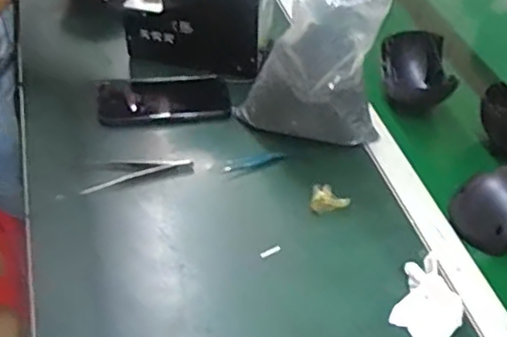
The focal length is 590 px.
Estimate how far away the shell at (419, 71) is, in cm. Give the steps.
Edge pixels: (419, 29), (419, 114)
Physical size across the line of sight ≈ 11.9 cm
Size in pixels = 114 - 29 = 85 px
Distance from the camera = focal length * physical size / size in pixels = 590 * 11.9 / 85 = 82.6 cm
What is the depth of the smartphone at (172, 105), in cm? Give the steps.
Edge pixels: (96, 104), (230, 99)
Physical size across the line of sight ≈ 17.3 cm
Size in pixels = sqrt((230 - 96)^2 + (104 - 99)^2) = 134 px
Distance from the camera = focal length * physical size / size in pixels = 590 * 17.3 / 134 = 76.2 cm
